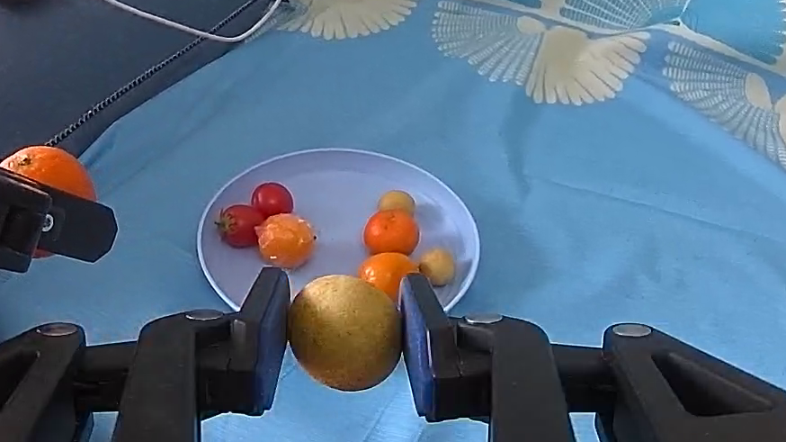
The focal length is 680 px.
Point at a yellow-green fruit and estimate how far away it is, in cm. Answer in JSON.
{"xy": [344, 328], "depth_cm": 11.7}
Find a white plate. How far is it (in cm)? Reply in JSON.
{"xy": [334, 185], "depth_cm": 52.7}
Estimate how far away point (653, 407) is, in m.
0.070
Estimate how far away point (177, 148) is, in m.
0.575
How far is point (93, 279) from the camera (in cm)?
44.5
